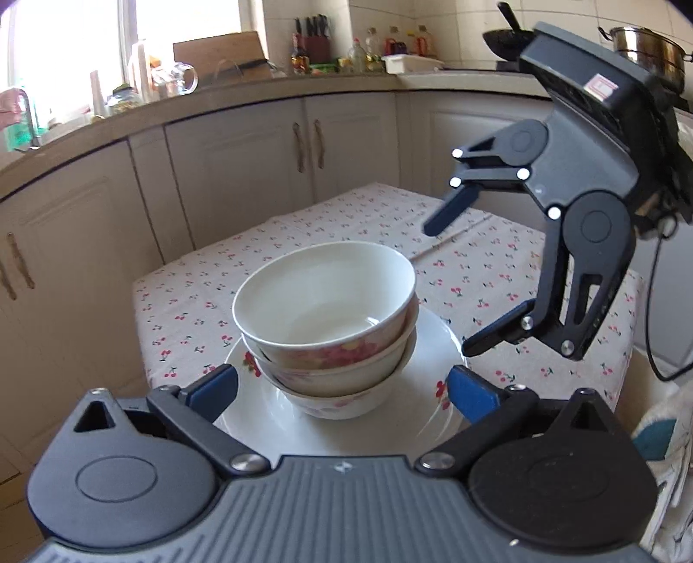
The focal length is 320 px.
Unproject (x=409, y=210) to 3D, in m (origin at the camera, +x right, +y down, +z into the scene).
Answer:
(0.119, -0.146, 0.566)

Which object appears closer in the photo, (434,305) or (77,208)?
(434,305)

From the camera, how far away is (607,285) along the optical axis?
110 mm

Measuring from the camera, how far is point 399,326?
165mm

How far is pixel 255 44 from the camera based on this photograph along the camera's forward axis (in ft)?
3.122

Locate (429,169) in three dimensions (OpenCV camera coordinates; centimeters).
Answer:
(29.2, -40.7, 100.8)

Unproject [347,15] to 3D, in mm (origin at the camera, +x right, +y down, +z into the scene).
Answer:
(16, -1102, 943)

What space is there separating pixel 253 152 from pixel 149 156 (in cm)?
26.8

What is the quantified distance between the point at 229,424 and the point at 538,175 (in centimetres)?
25.4

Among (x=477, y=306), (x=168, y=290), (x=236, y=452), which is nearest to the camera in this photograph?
(x=236, y=452)

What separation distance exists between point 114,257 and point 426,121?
976 millimetres

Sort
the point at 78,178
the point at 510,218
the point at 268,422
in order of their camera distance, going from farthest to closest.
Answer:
the point at 510,218 → the point at 78,178 → the point at 268,422

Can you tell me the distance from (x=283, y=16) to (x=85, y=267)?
1.246 metres

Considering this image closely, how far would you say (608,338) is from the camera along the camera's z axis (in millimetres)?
250

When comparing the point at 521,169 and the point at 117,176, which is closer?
the point at 521,169

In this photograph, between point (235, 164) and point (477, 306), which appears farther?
point (235, 164)

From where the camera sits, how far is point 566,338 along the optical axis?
122mm

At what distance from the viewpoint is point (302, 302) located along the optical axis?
0.229 m

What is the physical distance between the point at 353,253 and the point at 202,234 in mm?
632

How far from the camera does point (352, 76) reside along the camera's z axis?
763mm

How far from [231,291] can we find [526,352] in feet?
1.146

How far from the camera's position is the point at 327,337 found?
223 millimetres

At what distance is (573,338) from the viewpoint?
0.389 ft
